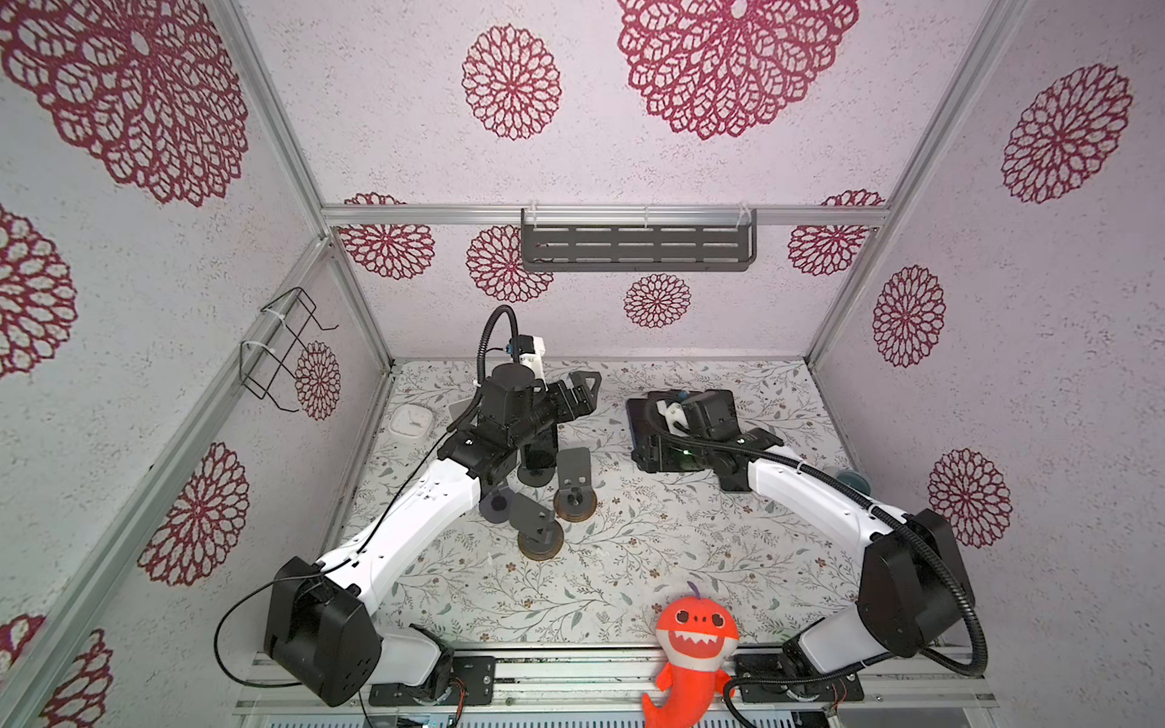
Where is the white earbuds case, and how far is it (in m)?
(411, 419), 1.067 m
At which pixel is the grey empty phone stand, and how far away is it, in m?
(495, 509), 0.956 m
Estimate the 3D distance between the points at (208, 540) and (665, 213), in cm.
99.0
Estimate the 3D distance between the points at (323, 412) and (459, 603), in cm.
51.8
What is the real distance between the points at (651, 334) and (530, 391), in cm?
71.8
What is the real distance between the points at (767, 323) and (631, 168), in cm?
56.4
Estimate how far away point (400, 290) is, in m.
1.11
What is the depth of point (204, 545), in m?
0.68
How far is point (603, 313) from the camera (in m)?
1.18
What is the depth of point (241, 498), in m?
0.76
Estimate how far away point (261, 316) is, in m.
0.79
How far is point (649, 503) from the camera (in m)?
0.97
